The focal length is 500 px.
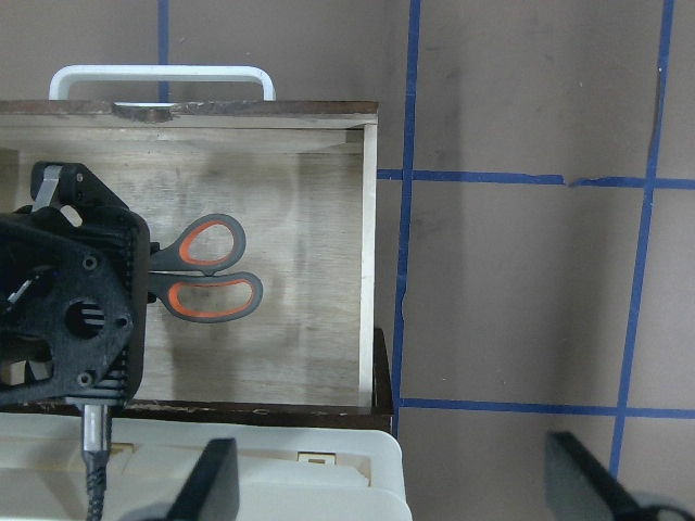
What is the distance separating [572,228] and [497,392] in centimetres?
18.4

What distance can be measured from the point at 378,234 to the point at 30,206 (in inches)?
12.18

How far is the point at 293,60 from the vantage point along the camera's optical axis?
48.2 centimetres

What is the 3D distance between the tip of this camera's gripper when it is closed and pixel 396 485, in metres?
0.122

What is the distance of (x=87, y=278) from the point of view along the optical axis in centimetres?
21.5

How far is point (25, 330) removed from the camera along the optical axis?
0.212 meters

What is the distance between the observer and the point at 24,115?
337mm

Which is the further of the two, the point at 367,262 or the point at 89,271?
the point at 367,262

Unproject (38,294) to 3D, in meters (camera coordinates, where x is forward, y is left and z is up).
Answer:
(0.214, 0.132, -0.014)

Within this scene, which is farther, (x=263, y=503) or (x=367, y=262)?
(x=367, y=262)

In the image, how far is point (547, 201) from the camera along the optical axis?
495 mm

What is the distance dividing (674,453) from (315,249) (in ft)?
1.474

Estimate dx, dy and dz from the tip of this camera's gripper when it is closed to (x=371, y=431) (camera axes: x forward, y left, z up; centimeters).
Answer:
(15.0, -0.2, -4.6)

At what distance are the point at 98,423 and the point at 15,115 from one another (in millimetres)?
230

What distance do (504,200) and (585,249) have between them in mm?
96

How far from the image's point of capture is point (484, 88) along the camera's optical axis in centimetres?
48.0

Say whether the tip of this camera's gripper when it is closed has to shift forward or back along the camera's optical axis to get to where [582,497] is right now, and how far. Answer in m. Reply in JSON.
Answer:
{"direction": "back", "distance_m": 0.040}

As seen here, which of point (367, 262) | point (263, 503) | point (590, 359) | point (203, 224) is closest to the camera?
point (263, 503)

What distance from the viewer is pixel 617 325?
1.680 feet

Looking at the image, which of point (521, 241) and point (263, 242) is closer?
point (263, 242)

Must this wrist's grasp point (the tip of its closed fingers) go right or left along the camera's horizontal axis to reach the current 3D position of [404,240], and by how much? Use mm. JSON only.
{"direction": "right", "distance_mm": 43}

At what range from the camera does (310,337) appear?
1.305 feet

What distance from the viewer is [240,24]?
0.479 m

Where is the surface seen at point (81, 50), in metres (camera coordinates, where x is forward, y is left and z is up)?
(0.488, 0.259, 0.206)

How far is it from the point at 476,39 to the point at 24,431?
1.555 ft

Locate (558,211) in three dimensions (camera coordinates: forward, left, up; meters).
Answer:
(0.496, -0.206, 0.051)

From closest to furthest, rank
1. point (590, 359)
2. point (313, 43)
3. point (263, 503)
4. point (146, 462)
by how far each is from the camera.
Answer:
point (263, 503) → point (146, 462) → point (313, 43) → point (590, 359)
